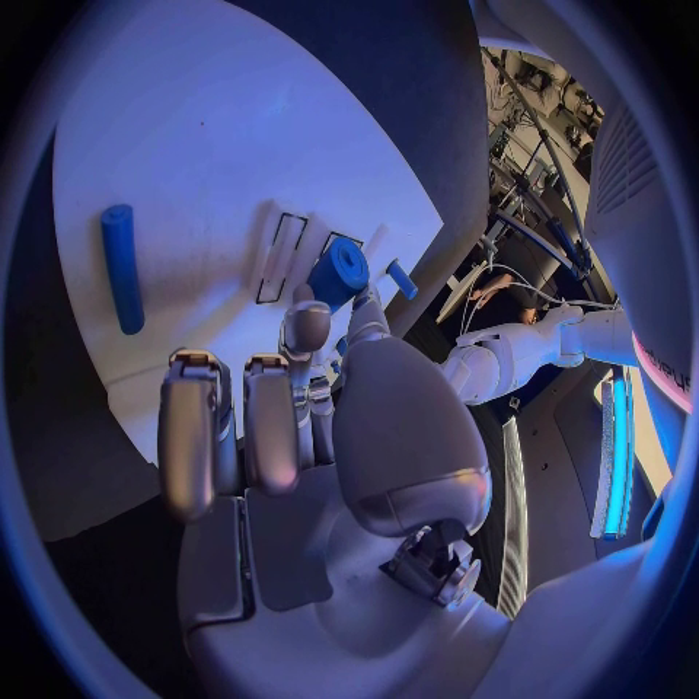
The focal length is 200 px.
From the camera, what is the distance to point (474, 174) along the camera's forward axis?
8.78 inches

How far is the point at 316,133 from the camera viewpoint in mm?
83

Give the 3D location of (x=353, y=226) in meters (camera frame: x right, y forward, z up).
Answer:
(0.007, 0.156, 0.084)

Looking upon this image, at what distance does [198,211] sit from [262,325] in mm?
99

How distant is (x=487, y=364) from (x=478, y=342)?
0.049m

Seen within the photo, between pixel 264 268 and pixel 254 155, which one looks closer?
pixel 254 155

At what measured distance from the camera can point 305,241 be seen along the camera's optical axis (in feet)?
0.387

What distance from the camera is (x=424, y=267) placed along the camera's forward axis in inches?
14.53

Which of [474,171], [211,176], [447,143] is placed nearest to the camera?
[211,176]

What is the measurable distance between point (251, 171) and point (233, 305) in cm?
7.6

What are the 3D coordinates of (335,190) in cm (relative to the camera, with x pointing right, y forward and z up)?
(-0.6, 11.9, 8.8)

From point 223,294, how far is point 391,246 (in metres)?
0.186

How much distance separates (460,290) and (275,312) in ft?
5.569

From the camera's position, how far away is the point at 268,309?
6.10 inches

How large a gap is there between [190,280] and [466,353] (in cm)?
39.5

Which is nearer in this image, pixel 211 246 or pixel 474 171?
pixel 211 246

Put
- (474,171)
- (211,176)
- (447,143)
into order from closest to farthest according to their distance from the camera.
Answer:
(211,176), (447,143), (474,171)

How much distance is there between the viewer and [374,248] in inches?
7.80

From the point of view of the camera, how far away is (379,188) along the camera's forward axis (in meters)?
0.143

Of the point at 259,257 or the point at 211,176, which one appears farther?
the point at 259,257

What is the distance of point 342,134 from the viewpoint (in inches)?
3.61

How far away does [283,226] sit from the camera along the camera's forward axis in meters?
0.101

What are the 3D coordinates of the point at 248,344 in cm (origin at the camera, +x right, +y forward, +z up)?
(-8.8, 16.6, 0.3)
